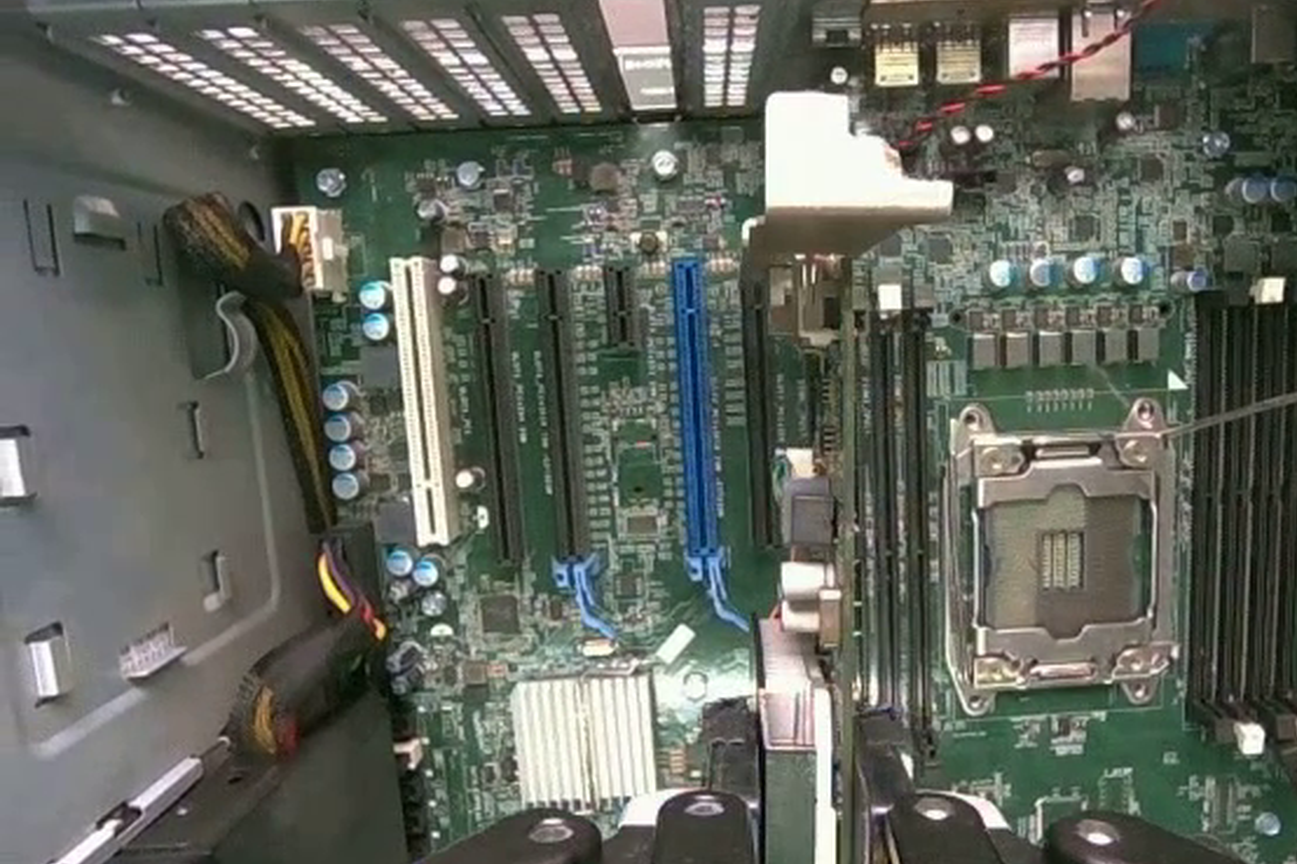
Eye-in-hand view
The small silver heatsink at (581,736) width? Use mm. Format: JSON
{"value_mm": 44}
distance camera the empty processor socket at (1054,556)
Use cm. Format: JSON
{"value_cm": 29.8}
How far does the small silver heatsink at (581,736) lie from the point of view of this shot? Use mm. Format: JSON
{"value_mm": 297}
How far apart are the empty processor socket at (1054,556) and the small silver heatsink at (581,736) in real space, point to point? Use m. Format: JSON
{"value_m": 0.164}
